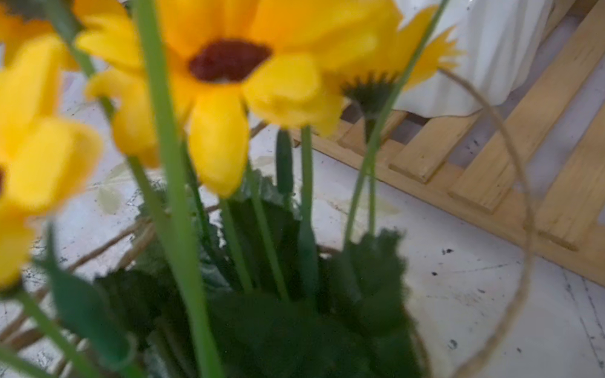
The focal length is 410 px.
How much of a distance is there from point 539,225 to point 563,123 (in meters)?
0.07

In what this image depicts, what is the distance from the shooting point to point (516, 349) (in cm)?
16.9

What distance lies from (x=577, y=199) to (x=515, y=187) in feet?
0.07

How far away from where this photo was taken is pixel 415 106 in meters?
0.23

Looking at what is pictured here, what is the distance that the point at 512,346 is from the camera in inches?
6.69

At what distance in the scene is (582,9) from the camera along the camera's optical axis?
297mm

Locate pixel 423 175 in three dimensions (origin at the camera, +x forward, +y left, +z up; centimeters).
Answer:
(20.7, -5.7, 0.5)

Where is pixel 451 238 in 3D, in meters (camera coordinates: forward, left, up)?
(0.205, -0.069, -0.023)

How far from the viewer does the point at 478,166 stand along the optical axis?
0.674 ft

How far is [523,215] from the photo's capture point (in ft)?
0.62

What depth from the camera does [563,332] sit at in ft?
0.56

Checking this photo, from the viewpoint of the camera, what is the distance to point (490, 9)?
19.0cm

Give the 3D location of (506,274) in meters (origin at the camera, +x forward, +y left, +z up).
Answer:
(0.190, -0.087, -0.035)

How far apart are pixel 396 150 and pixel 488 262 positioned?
0.219 feet

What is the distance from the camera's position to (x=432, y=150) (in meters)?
0.22
